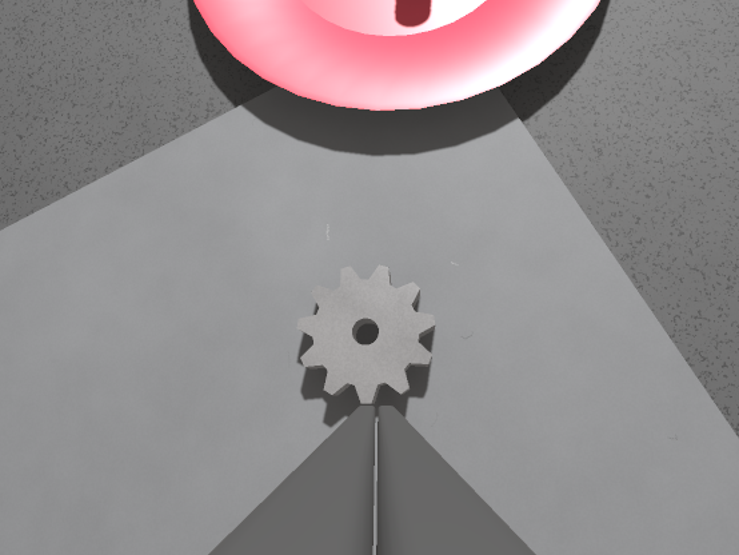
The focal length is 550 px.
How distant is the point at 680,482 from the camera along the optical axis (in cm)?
19.0

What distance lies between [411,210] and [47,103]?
17.6cm

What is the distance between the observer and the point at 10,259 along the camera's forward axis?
23.5cm

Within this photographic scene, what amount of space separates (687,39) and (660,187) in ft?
0.224

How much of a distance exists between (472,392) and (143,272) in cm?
14.0

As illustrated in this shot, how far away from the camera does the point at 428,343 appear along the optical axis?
21.0cm

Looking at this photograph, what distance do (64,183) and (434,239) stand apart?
0.164m

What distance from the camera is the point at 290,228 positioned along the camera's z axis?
0.226 metres

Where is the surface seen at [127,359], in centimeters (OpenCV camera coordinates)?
(-9.5, 3.2, 22.0)

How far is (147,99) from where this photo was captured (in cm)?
24.9

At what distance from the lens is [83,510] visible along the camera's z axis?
20.8 cm

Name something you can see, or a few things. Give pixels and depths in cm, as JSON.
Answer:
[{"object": "gear", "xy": [346, 324], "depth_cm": 20.2}]

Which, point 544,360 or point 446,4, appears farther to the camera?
point 446,4

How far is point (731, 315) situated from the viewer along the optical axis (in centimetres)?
20.3

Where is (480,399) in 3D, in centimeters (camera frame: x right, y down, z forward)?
(4.1, 4.5, 20.3)

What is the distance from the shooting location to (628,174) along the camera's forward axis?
21.9 centimetres
